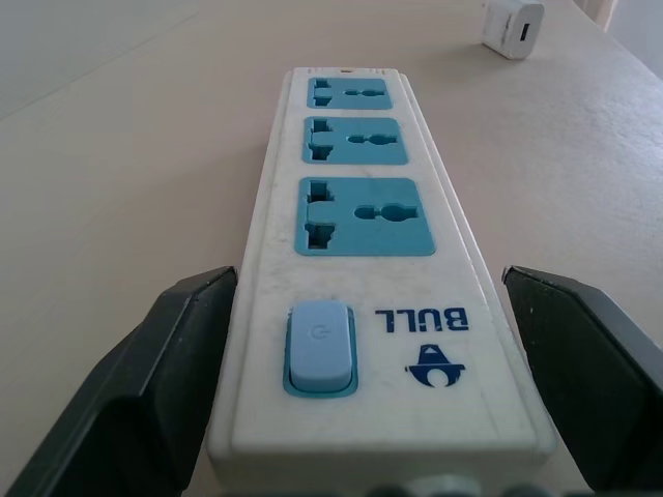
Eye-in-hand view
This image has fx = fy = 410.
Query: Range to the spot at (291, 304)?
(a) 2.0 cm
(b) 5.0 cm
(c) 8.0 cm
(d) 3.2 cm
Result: c
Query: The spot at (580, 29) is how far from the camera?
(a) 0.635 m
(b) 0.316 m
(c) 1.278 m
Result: b
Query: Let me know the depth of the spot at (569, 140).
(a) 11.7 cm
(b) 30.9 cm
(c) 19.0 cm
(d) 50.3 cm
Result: c
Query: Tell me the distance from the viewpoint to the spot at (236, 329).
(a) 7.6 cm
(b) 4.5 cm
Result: a
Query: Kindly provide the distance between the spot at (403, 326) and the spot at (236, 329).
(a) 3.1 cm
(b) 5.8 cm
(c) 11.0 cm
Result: a
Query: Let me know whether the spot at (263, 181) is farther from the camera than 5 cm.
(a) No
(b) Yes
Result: b
